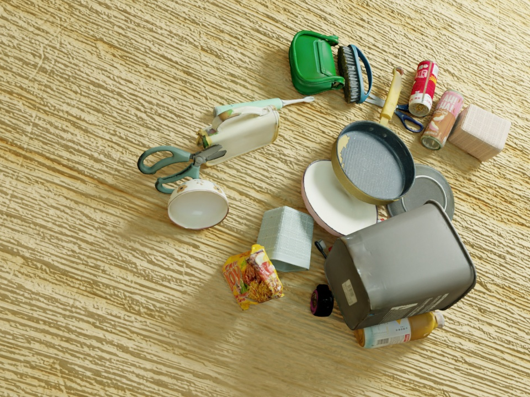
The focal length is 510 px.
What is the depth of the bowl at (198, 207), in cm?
97.5
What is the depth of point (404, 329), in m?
1.021
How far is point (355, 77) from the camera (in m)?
1.135
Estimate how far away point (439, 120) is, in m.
1.177
